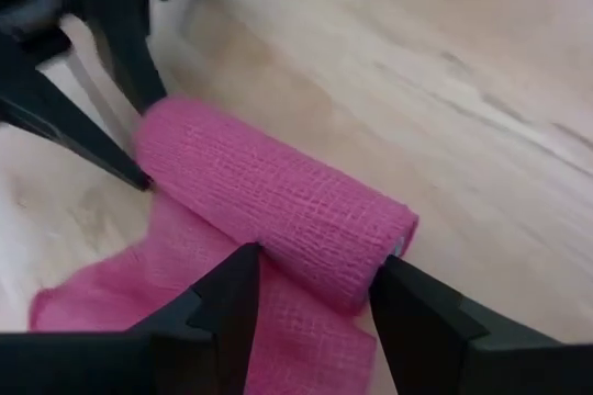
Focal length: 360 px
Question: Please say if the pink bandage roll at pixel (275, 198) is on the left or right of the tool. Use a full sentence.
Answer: The side of the gripper that the pink bandage roll at pixel (275, 198) is on is the left.

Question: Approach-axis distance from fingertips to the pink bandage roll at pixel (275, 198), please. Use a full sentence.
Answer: In the pointing direction, the distance still to close between the jaws and the pink bandage roll at pixel (275, 198) is 0.5 centimetres.

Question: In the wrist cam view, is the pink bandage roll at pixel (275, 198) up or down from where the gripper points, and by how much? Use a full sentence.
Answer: The up/down move of the end effector in its own frame that lines it up with the pink bandage roll at pixel (275, 198) is 1.8 centimetres up.

